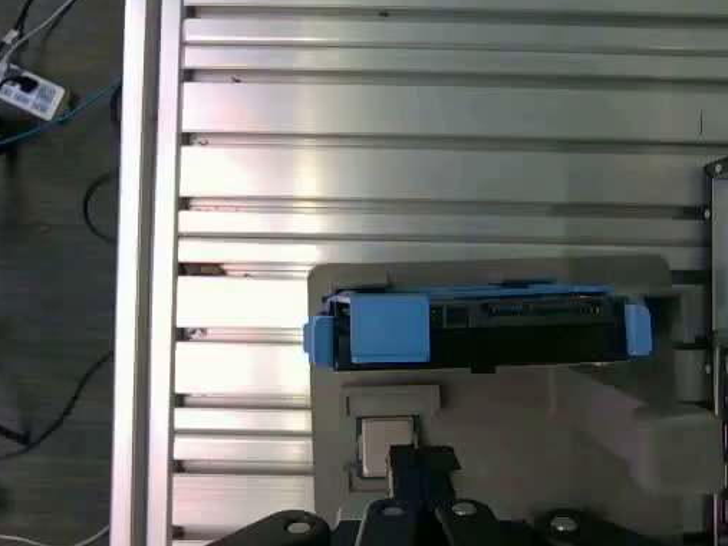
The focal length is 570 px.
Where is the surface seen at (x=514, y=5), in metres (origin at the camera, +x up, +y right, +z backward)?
(0.168, 0.094, -0.347)

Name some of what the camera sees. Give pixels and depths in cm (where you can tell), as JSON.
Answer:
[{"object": "square chip", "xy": [385, 443]}, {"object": "slatted metal table", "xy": [430, 45], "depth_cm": 34.9}]

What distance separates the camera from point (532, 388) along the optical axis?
0.337 metres

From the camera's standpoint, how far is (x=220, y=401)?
13.94 inches

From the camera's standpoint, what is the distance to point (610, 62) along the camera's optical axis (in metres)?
0.345

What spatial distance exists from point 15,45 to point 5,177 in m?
0.281

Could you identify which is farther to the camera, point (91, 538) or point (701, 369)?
point (91, 538)

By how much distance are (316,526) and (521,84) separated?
309 mm

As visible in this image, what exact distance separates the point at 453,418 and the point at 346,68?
0.732ft

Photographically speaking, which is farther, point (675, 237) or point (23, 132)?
point (23, 132)

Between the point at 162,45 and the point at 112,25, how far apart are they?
102.9 centimetres

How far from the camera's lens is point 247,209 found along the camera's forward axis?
1.158 ft

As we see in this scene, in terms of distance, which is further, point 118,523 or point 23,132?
point 23,132

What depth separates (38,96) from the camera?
1.188 m

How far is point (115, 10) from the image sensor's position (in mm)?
1212

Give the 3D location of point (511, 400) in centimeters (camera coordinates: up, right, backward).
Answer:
(-7.5, 8.8, -33.8)

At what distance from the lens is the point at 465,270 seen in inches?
13.37

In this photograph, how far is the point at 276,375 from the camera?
35.2 centimetres
